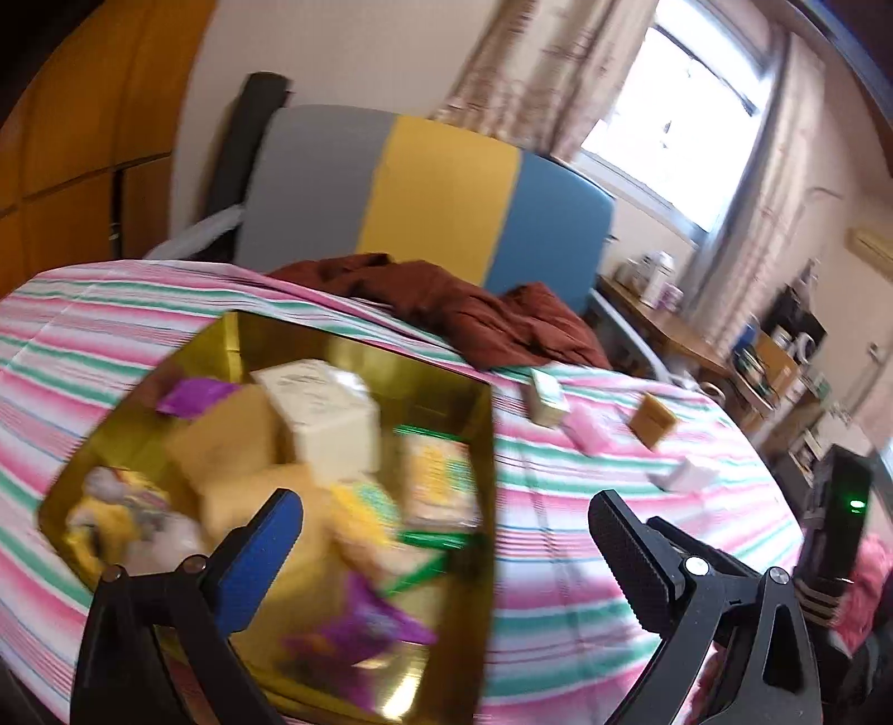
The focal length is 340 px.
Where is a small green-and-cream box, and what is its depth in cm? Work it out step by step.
Position in the image: (547, 396)
Endpoints: (524, 404), (563, 391)
Apparent size = √((563 − 524)² + (404 − 391)²) = 41 px
Real size ≈ 5.0 cm
Depth = focal length × real size ÷ apparent size = 340 × 5.0 ÷ 41 = 41.5 cm
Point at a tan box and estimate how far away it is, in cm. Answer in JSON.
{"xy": [653, 417], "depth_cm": 43.1}
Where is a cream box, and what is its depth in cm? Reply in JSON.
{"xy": [323, 412], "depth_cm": 20.1}
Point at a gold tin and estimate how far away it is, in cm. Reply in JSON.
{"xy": [479, 445], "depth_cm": 28.6}
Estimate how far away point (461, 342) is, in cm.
43.2
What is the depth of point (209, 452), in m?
0.172
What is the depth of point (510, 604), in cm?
20.1
